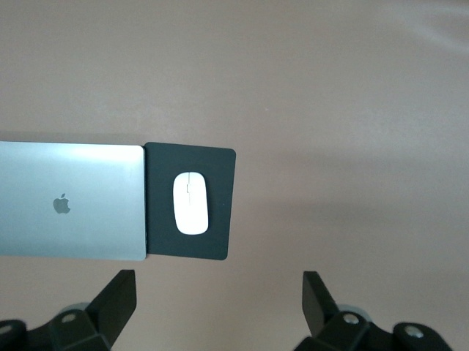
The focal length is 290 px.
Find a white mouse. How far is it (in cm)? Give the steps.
Position in the image: (189, 190)
Edge pixels: (188, 172), (192, 234)
Size in pixels = √((192 − 188)² + (234 − 172)²) = 62 px
Real size ≈ 11.2 cm
Depth = focal length × real size / size in pixels = 290 × 11.2 / 62 = 52.4 cm
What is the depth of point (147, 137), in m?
0.498
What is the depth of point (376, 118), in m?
0.492
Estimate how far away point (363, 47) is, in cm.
47.5
